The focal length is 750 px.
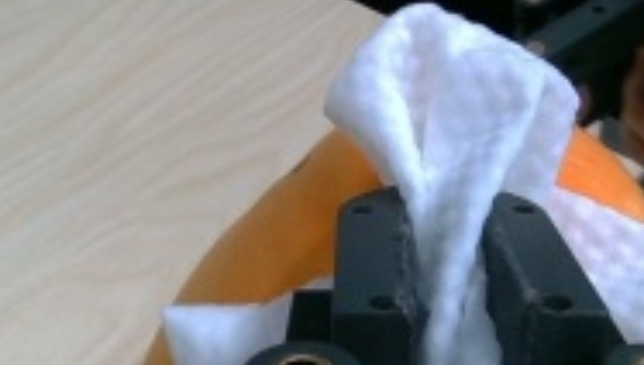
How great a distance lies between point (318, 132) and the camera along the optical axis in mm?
368

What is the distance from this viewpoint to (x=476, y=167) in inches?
3.93

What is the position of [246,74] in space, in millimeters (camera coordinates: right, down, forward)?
(-39, -57, 395)

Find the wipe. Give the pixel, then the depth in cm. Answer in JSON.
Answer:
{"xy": [449, 98], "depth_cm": 10.9}

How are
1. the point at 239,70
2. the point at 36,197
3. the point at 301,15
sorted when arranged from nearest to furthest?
1. the point at 36,197
2. the point at 239,70
3. the point at 301,15

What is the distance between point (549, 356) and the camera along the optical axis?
7.1cm

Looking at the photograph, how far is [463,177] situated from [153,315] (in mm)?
169

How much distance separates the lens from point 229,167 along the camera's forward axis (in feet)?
1.059

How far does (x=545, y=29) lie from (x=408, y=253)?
140 mm

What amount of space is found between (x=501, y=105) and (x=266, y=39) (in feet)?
1.118

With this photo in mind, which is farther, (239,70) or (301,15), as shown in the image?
(301,15)

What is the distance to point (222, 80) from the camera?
380 mm

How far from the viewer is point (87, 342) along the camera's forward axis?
0.229 metres

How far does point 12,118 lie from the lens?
307 millimetres

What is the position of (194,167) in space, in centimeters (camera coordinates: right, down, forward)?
(-5.3, -0.6, 31.6)

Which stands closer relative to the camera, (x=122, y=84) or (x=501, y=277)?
(x=501, y=277)

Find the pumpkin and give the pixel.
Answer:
(232, 280)

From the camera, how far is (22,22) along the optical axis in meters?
0.370

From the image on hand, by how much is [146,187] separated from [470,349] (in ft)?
0.761
